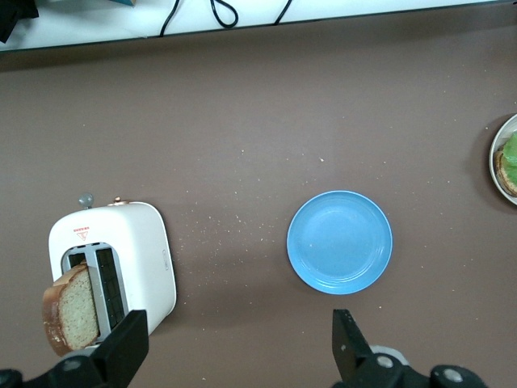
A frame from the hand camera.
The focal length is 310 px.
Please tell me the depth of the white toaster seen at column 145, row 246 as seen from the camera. 50.1 cm
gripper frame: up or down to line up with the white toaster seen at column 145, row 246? down
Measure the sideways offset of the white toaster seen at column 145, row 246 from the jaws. left 17.7 cm
